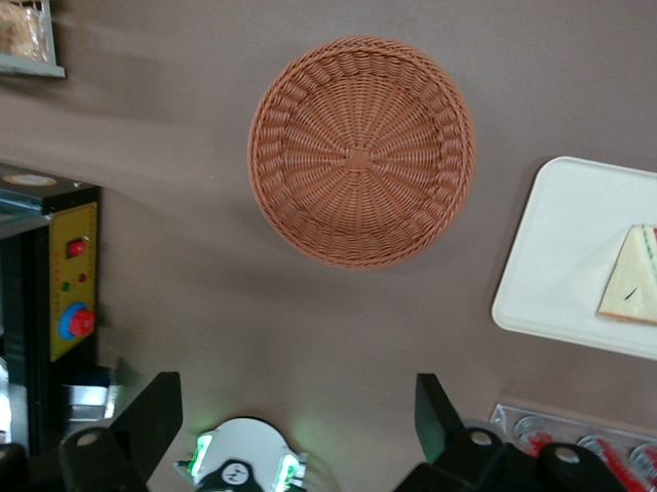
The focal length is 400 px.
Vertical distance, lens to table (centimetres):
58.3
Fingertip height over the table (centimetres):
44.5
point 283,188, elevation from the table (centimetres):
2.2
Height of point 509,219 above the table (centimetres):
0.0
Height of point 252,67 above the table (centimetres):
0.0
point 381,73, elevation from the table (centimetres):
2.2
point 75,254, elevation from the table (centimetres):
6.5
